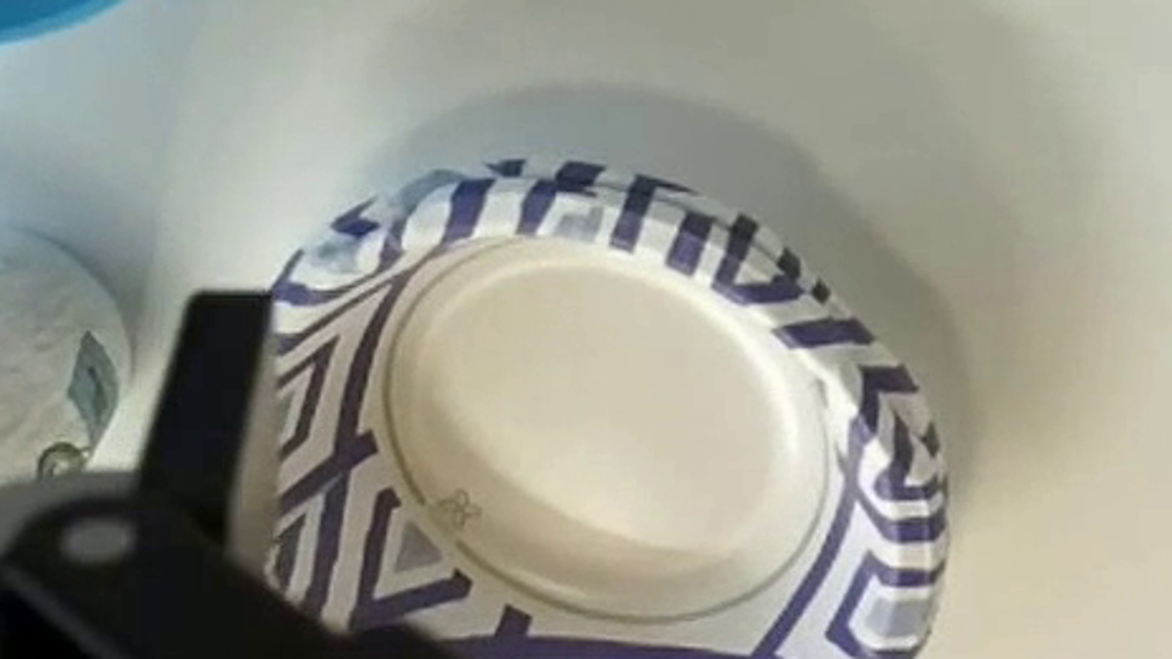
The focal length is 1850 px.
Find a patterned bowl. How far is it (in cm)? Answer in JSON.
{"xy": [612, 448], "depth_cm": 40.9}
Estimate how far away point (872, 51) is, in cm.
35.9
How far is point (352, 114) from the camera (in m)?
0.40
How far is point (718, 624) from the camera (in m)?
0.41
